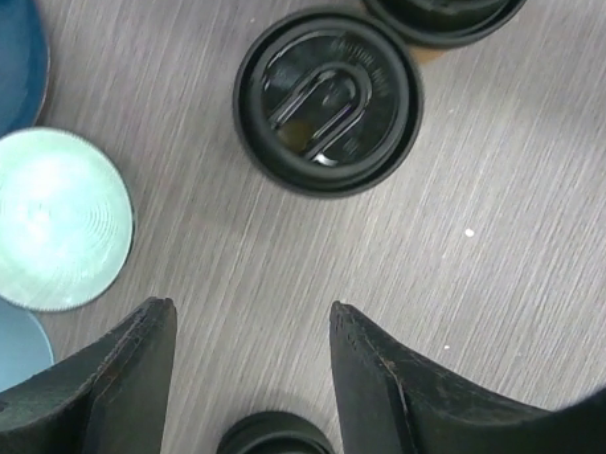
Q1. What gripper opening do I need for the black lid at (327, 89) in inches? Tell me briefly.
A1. I'd put it at 3.4 inches.

